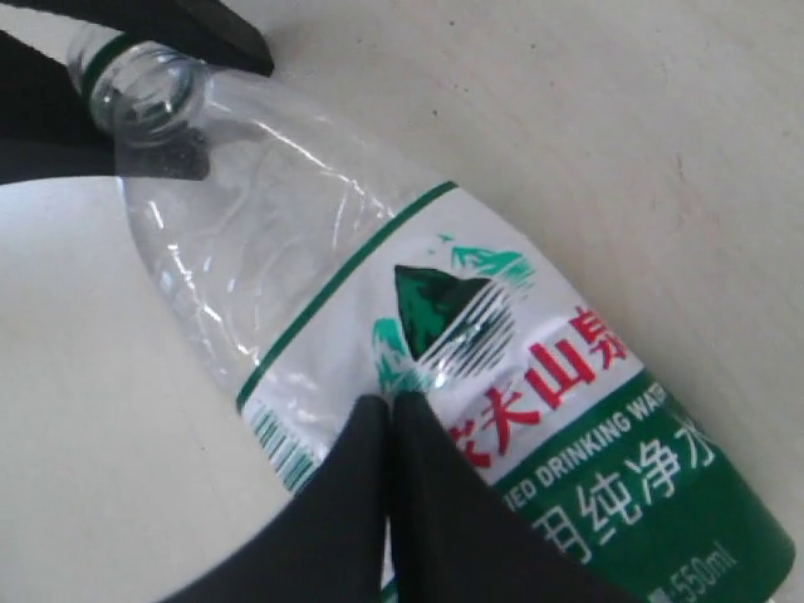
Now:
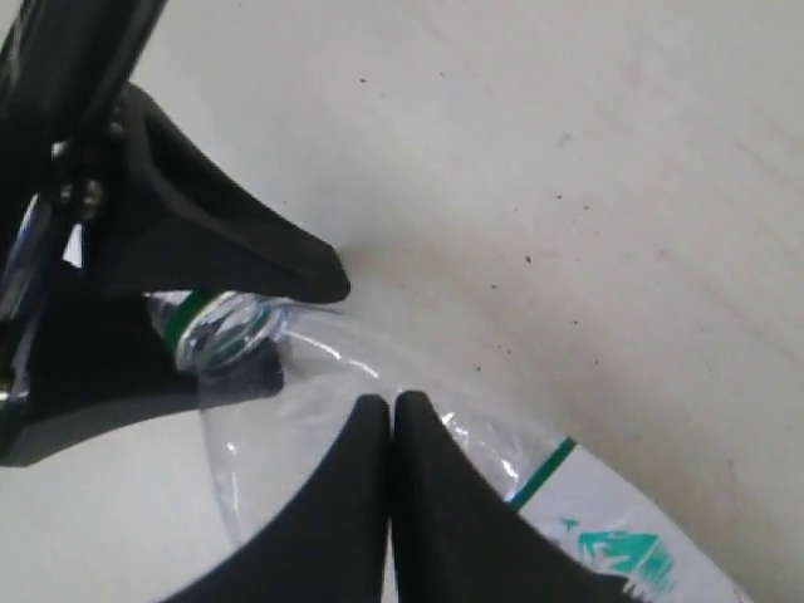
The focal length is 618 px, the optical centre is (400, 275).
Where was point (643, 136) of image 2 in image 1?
out of view
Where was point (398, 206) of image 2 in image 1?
out of view
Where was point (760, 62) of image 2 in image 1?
out of view
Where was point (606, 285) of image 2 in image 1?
out of view
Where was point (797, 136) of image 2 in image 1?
out of view
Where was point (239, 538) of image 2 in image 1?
[179, 311]
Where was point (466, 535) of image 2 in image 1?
on the gripper
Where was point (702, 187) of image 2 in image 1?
out of view
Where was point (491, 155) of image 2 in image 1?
out of view
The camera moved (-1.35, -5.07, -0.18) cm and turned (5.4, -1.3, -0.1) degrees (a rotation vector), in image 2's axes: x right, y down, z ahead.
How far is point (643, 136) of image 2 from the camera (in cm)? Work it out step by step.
Same point in image 1: out of view, so can't triangulate
Depth ≈ 12.6 cm
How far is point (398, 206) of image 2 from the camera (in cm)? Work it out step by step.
Same point in image 1: out of view, so can't triangulate
Depth ≈ 15.4 cm
